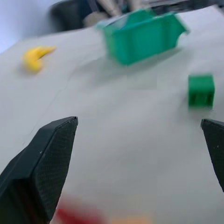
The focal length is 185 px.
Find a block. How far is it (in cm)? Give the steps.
Pixel: (201, 91)
Edges: (188, 91), (214, 91)
Size in pixels = 214 - 188 = 26 px
Physical size ≈ 3.2 cm
Depth = focal length × physical size / size in pixels = 185 × 3.2 / 26 = 22.8 cm
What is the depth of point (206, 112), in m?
0.240
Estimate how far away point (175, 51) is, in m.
0.418
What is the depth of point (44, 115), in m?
0.320
